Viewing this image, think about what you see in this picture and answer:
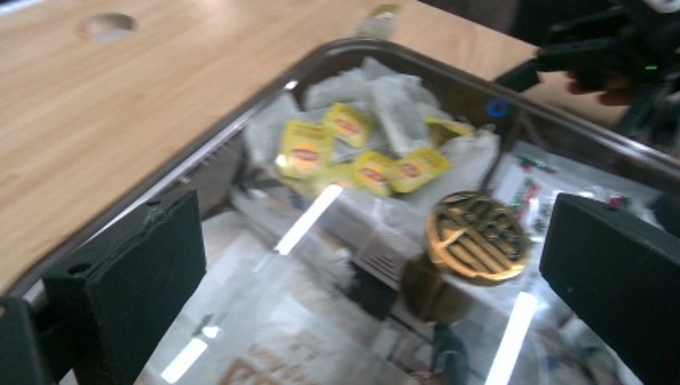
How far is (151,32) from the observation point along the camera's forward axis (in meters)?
0.321

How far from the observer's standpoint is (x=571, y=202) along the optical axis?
0.081 metres

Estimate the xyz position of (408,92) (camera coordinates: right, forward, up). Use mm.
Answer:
(40, 204, 59)

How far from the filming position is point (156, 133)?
0.816ft

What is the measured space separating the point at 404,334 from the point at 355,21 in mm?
315

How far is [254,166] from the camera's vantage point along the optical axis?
17.0 cm

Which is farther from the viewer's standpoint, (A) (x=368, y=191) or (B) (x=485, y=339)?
(A) (x=368, y=191)

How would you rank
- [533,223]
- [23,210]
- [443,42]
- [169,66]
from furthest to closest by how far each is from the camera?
[443,42], [169,66], [23,210], [533,223]

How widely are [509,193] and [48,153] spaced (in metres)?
0.285

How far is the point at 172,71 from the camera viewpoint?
291 millimetres

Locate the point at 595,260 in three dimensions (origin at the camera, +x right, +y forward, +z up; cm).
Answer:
(5.5, 7.5, -1.5)

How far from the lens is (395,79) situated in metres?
0.204

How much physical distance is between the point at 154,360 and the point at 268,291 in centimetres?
5.1

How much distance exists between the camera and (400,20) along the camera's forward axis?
36.5cm

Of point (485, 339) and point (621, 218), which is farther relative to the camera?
point (485, 339)

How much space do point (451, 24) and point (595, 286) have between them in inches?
14.11

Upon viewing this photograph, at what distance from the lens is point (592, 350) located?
0.434 ft

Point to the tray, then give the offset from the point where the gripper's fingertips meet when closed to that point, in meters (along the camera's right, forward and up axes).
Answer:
(201, 153), offset (-0.076, 0.052, 0.026)
